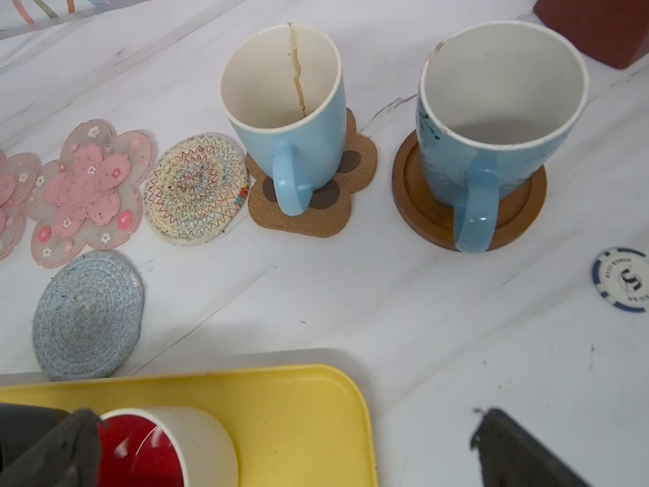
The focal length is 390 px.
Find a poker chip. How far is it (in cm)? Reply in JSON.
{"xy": [628, 277], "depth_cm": 25.4}
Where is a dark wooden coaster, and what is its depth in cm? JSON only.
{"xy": [425, 212], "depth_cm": 29.6}
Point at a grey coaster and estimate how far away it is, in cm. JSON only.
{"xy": [86, 329], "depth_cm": 32.8}
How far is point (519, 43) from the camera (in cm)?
22.4
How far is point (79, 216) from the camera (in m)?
0.383
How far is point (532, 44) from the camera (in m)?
0.220
